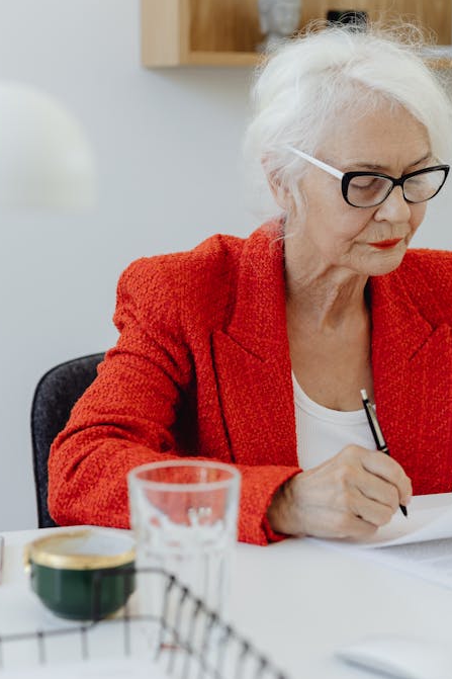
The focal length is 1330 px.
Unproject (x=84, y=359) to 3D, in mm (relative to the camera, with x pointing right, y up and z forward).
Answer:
(-228, -32, 2169)

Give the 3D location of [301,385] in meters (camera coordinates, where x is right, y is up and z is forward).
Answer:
(0.11, -0.07, 1.92)

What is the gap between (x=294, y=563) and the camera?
4.75 ft

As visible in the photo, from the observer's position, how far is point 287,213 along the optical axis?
196cm

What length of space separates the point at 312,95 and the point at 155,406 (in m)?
0.49

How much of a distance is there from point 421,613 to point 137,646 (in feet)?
0.96

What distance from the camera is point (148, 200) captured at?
2.85 meters

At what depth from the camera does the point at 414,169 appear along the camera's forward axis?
6.10 ft

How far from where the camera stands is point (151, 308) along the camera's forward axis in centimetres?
185

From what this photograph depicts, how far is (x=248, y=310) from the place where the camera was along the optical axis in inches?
74.5

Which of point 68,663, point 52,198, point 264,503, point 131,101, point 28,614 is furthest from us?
point 131,101

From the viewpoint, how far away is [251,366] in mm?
1860

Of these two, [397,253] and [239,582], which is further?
[397,253]

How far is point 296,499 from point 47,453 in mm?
632

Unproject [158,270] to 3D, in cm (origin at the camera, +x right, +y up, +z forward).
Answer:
(-10, 10, 189)

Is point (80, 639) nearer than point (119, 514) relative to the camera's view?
Yes

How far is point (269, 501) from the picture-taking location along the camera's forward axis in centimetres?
151

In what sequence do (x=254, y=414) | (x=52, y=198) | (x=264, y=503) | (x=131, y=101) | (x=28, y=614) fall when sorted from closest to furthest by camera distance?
(x=52, y=198), (x=28, y=614), (x=264, y=503), (x=254, y=414), (x=131, y=101)

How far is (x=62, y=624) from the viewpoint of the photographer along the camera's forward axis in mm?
1231

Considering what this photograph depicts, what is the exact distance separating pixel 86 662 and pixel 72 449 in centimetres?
60

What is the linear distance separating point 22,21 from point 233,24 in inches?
17.6

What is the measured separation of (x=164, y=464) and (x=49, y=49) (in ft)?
5.36

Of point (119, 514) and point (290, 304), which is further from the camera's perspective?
point (290, 304)
